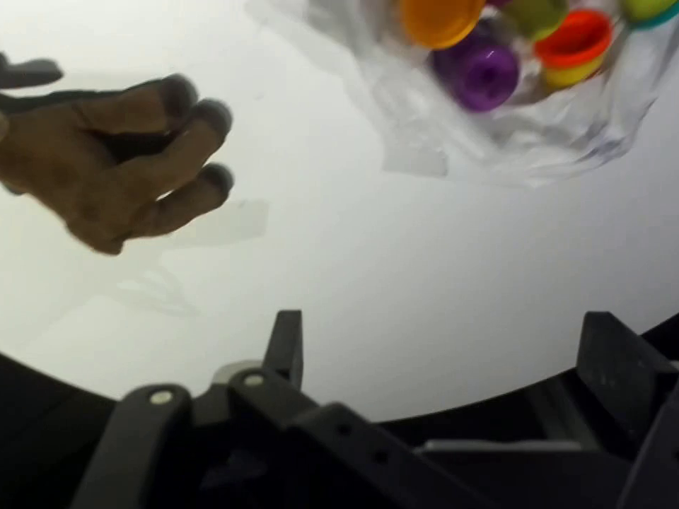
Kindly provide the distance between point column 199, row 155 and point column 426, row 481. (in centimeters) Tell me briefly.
Roughly 32 centimetres in a straight line.

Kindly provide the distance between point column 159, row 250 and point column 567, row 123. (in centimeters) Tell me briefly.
Roughly 35 centimetres in a straight line.

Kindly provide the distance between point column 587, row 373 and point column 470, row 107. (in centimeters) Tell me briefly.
Roughly 24 centimetres in a straight line.

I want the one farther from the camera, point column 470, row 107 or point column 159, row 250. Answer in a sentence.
Point column 159, row 250 is further away.

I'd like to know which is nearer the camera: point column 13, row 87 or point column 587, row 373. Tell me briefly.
Closer: point column 587, row 373

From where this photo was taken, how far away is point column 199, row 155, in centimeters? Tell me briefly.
Roughly 36 centimetres.

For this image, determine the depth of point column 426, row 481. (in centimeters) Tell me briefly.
Estimated at 8 centimetres.

